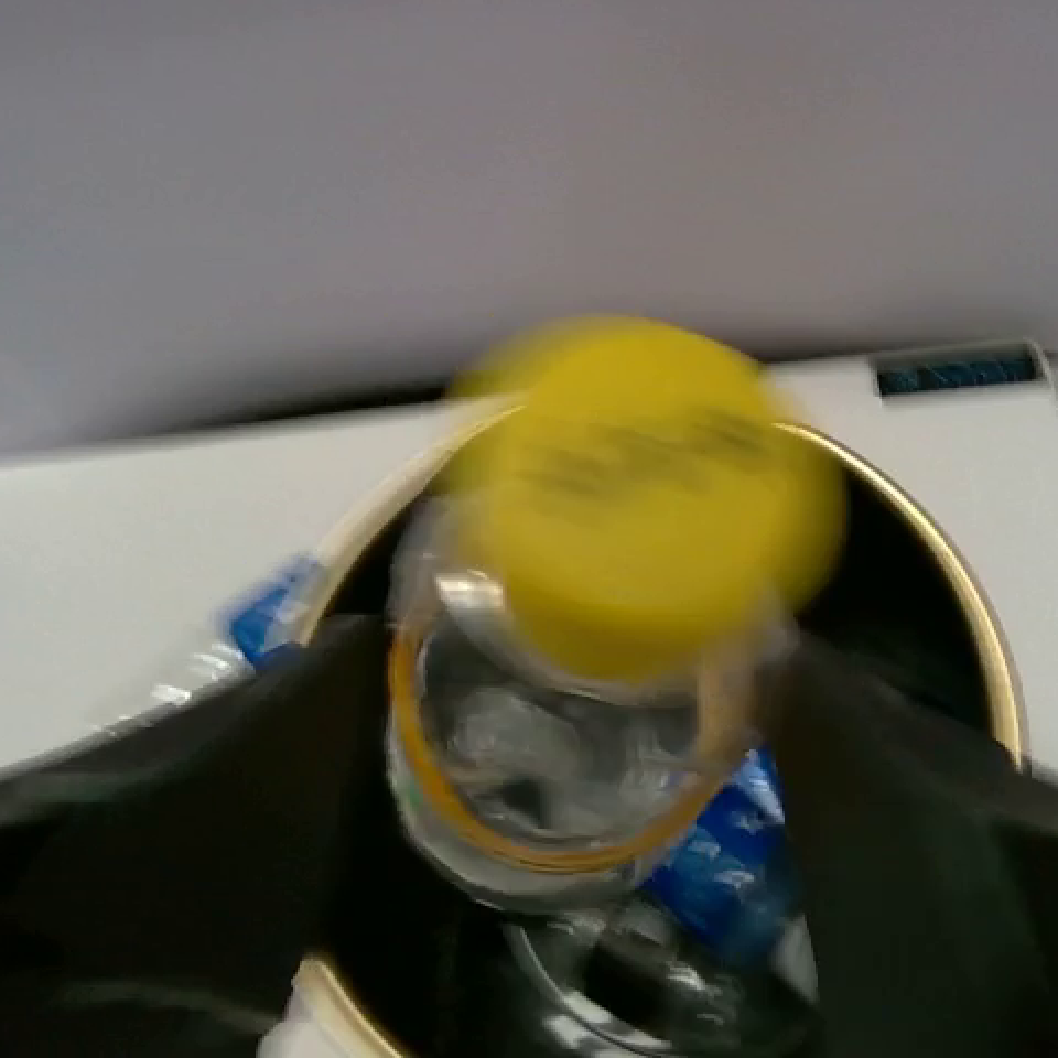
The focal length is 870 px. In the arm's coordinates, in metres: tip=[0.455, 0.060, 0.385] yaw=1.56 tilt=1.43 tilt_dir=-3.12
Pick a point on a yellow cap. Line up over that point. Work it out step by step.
Yellow cap: pixel (646, 501)
Where the gripper would land: (563, 638)
Offset right in the picture ≈ 0.018 m
Offset up in the picture ≈ 0.006 m
Picture right, in the arm's axes = (cos(yaw), sin(yaw)) = (cos(1.56), sin(1.56)) = (0.011, 1.000)
Picture up, in the arm's axes = (-sin(yaw), cos(yaw)) = (-1.000, 0.011)
Move = offset right · picture right + offset up · picture up = 0.018 · (0.011, 1.000) + 0.006 · (-1.000, 0.011) = (-0.006, 0.018) m
Goal = tip + move = (0.455, 0.060) + (-0.006, 0.018) = (0.449, 0.078) m
Length of the move = √((-0.006)² + 0.018²) = 0.019 m
Already lined up (within 0.02 m)? 0.019 < 0.02, so yes
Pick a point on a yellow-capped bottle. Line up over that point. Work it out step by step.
Yellow-capped bottle: pixel (611, 560)
Where the gripper would land: (563, 638)
Offset right in the picture ≈ 0.013 m
Offset up in the picture ≈ -0.003 m
Picture right, in the arm's axes = (cos(yaw), sin(yaw)) = (cos(1.56), sin(1.56)) = (0.011, 1.000)
Picture up, in the arm's axes = (-sin(yaw), cos(yaw)) = (-1.000, 0.011)
Move = offset right · picture right + offset up · picture up = 0.013 · (0.011, 1.000) + (-0.003) · (-1.000, 0.011) = (0.003, 0.013) m
Goal = tip + move = (0.455, 0.060) + (0.003, 0.013) = (0.458, 0.073) m
Length of the move = √(0.003² + 0.013²) = 0.013 m
Already lined up (within 0.02 m)? 0.013 < 0.02, so yes
